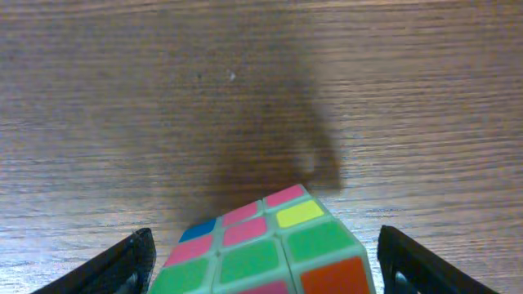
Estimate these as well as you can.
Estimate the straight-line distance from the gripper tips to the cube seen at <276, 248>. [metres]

0.020 m.

